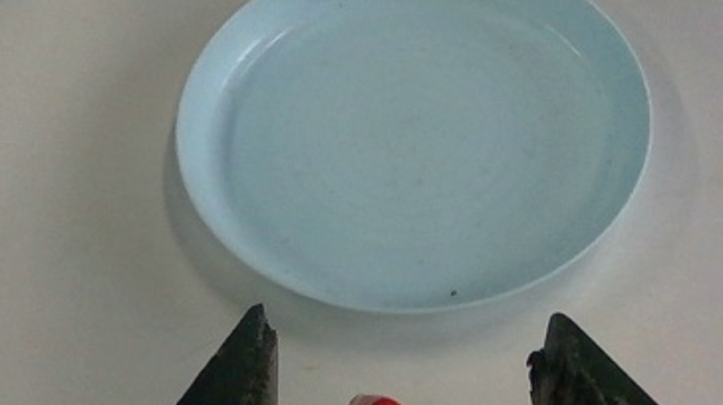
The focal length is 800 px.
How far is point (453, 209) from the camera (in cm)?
30.6
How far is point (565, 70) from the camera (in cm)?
34.2
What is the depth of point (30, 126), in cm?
36.2
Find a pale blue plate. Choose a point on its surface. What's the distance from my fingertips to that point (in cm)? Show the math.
Where the fingertips would meet: pixel (405, 339), depth: about 10.1 cm
Pale blue plate: pixel (412, 128), depth: about 33.2 cm
Ahead = object depth - fingertip depth = 33.2 - 10.1 = 23.1 cm
Right of the fingertips: about 2.3 cm
Down from the fingertips: about -3.6 cm
Total distance = sqrt(ahead^2 + right^2 + down^2) = sqrt(23.1^2 + 2.3^2 + (-3.6)^2) = 23.5 cm
